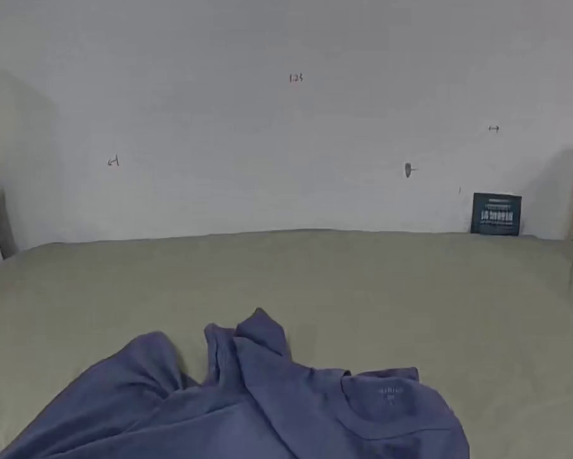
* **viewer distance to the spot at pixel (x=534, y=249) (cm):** 82.7
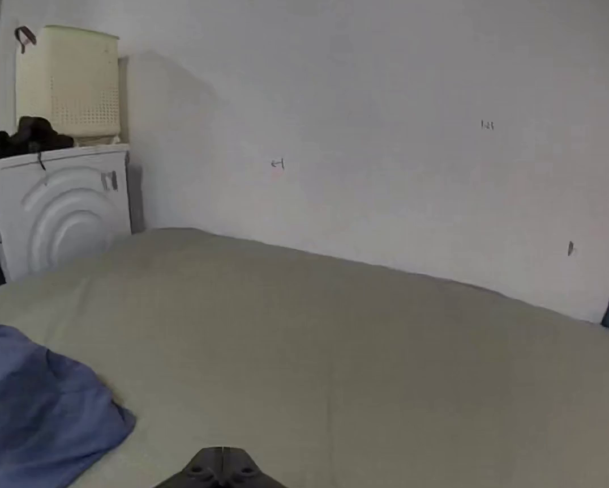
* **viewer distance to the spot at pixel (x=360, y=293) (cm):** 72.3
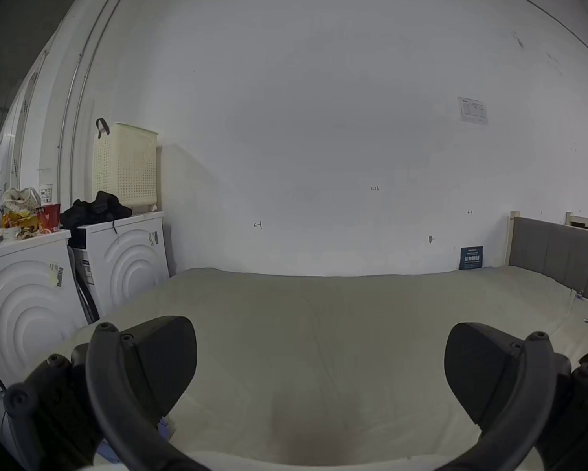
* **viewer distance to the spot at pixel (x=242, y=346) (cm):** 60.4
